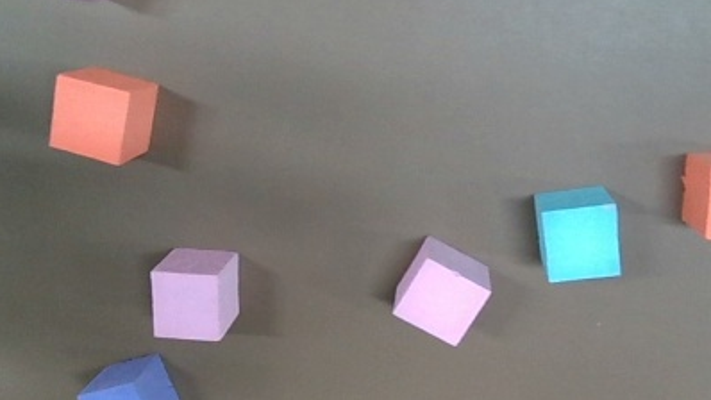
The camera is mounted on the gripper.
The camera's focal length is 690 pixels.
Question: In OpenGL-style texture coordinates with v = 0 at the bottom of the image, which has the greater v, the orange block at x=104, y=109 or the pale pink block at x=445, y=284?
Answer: The orange block

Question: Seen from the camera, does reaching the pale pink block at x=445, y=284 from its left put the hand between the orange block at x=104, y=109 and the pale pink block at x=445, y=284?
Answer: Yes

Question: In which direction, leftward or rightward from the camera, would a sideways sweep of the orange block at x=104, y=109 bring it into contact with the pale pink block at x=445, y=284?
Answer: Rightward

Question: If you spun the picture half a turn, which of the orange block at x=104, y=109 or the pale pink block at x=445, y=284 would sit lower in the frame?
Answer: The orange block

